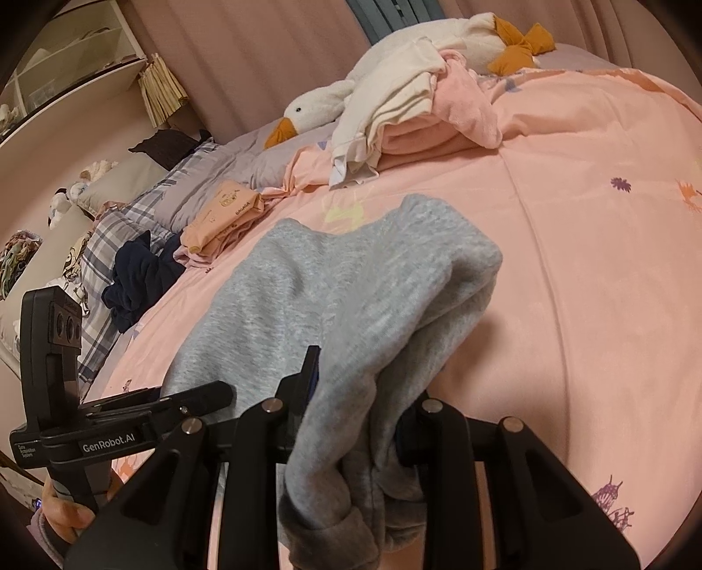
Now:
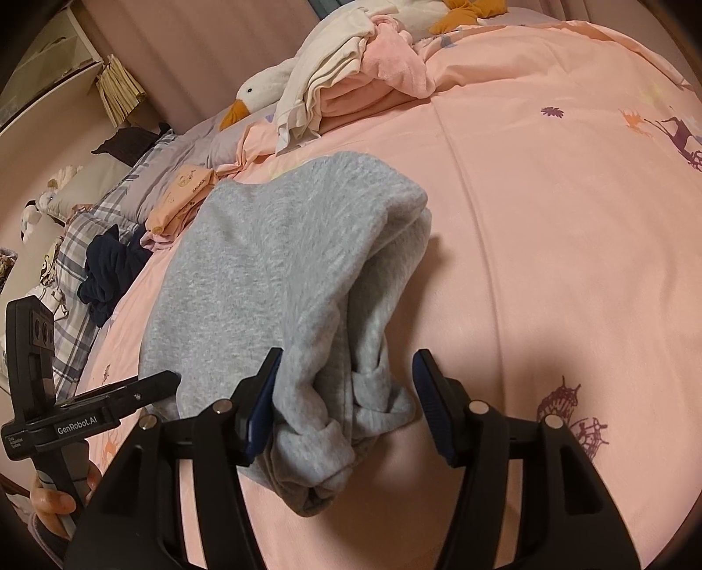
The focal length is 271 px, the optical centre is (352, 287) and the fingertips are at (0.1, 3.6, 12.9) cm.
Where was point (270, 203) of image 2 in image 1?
[339, 255]
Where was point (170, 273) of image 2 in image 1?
[221, 303]
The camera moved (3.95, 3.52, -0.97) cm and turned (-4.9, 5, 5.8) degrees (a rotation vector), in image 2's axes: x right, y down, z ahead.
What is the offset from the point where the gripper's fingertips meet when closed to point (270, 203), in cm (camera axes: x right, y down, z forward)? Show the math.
Same point in image 1: (339, 255)
Lens distortion: too large to triangulate
Depth ≈ 20.0 cm
Right of the camera ≈ -6.5 cm
Down from the camera ≈ -6.6 cm
From the fingertips = (right, down, depth) − fingertips = (-6.5, -6.6, 20.0) − (0.1, 3.6, 12.9) = (-6.6, -10.2, 7.1) cm
Between the fingers? no
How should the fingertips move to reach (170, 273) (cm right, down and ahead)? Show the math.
Same point in image 1: (221, 303)
Lens distortion: too large to triangulate
Depth ≈ 20.7 cm
Right of the camera ≈ -16.6 cm
Down from the camera ≈ -1.3 cm
From the fingertips = (right, down, depth) − fingertips = (-16.6, -1.3, 20.7) − (0.1, 3.6, 12.9) = (-16.7, -4.9, 7.8) cm
Between the fingers? no
